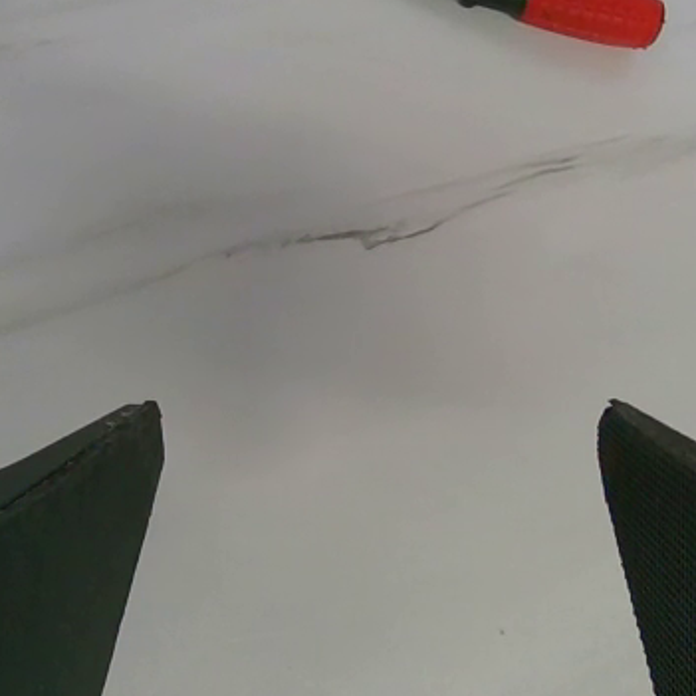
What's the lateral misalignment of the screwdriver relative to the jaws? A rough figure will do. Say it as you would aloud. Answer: right by ninety-seven millimetres
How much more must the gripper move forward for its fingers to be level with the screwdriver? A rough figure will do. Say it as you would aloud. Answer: two hundred five millimetres
